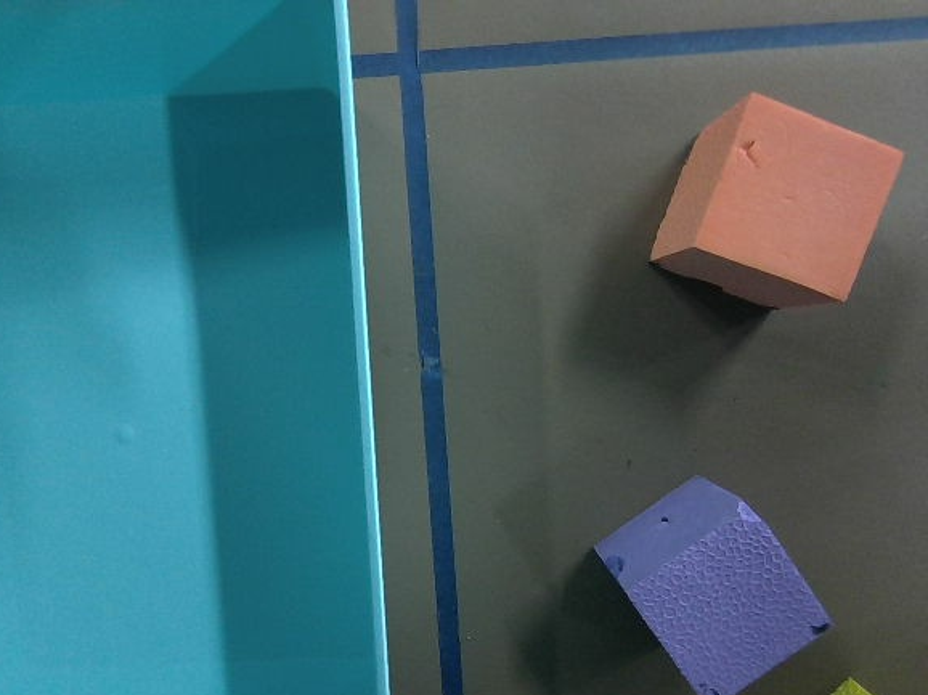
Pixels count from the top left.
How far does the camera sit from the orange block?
28.0 centimetres.
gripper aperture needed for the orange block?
8.0 centimetres.
